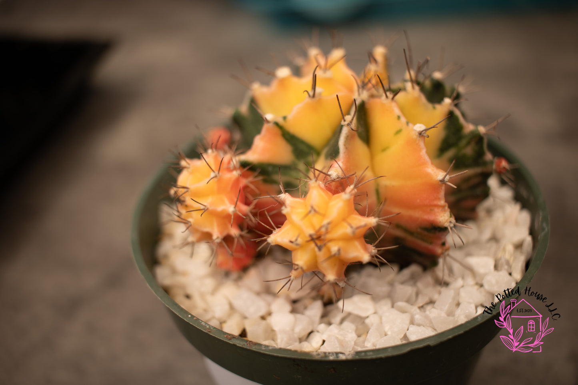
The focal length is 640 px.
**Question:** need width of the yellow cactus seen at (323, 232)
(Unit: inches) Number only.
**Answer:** 1.0

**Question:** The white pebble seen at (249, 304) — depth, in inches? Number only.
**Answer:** 7.0

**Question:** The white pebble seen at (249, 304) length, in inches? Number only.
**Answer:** 0.4

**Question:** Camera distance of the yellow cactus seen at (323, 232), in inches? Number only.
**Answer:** 5.5

